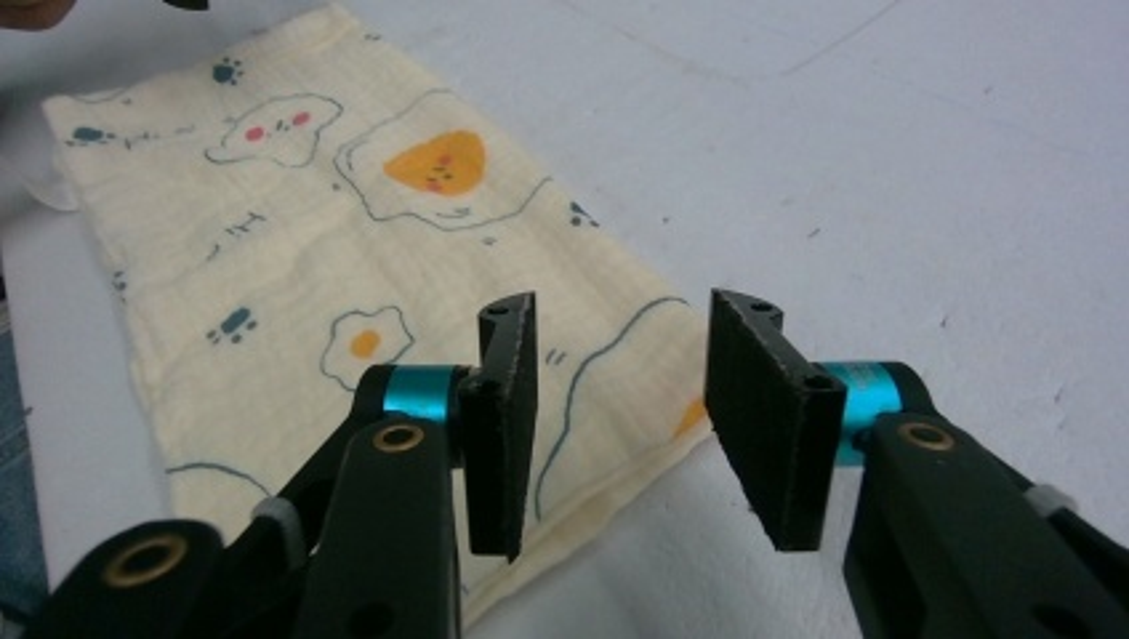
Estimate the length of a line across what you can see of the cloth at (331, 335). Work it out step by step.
Real span ≈ 15.3 cm
Opposite edges: (141, 399), (613, 241)
Span in pixels = √((613 - 141)² + (399 - 241)²) = 498 px
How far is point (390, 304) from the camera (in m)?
0.184
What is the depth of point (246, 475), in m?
0.150
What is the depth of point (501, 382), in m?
0.074
